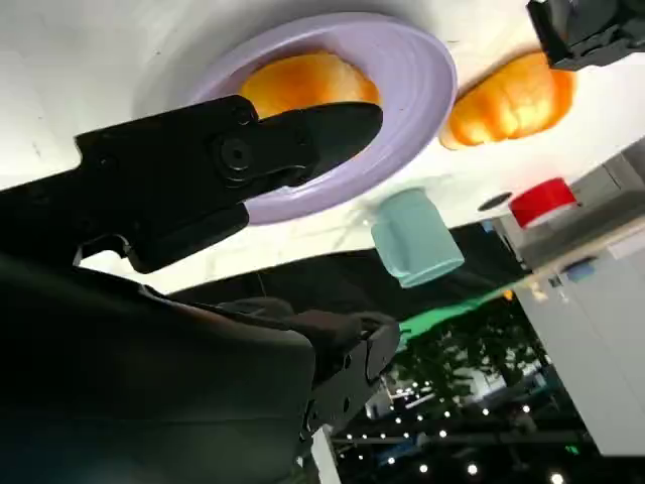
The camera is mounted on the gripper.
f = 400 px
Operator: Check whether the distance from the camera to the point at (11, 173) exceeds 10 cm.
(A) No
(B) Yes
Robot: B
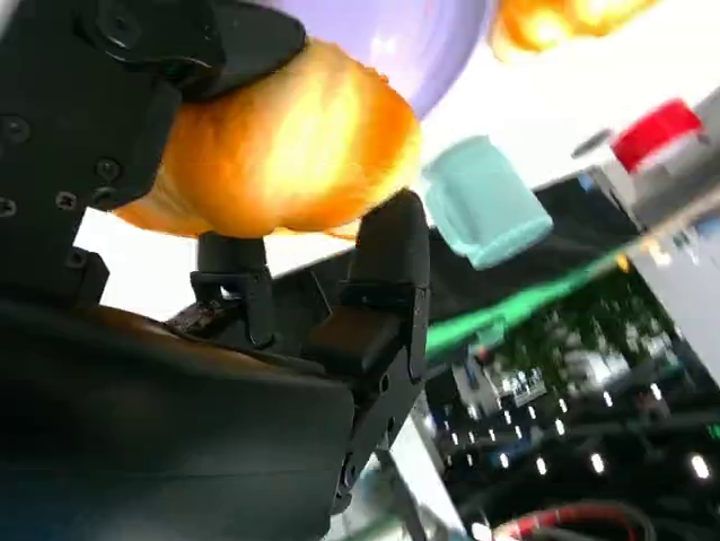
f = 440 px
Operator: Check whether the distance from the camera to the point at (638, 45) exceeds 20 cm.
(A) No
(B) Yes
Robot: B
